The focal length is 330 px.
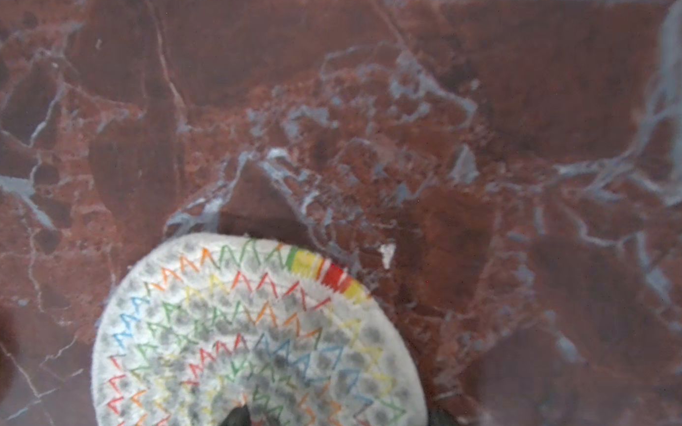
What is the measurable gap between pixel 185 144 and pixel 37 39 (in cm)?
5.7

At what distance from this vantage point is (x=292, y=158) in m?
0.094

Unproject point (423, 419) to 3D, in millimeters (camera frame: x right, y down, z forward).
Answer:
(22, 52, 86)

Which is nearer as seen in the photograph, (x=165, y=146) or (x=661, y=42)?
(x=661, y=42)

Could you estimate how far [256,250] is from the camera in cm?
9.0

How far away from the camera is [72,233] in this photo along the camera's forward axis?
0.108 meters

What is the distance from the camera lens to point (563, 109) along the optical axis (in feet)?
0.273

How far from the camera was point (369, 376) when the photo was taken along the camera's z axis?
8.7cm

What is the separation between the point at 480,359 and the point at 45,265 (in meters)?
0.143

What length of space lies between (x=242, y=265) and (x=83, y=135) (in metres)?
0.066

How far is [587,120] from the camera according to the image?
83 mm

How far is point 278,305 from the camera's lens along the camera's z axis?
0.294 feet

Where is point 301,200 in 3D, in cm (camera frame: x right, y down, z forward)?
(-1.1, -0.3, 9.5)

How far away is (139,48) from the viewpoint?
0.099 m

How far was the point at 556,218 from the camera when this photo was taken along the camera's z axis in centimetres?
8.5

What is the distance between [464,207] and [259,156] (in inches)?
2.28

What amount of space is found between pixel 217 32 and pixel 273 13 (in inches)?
0.65

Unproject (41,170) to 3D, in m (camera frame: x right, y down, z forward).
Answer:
(-0.098, -0.013, 0.107)

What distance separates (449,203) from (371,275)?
2.8 cm
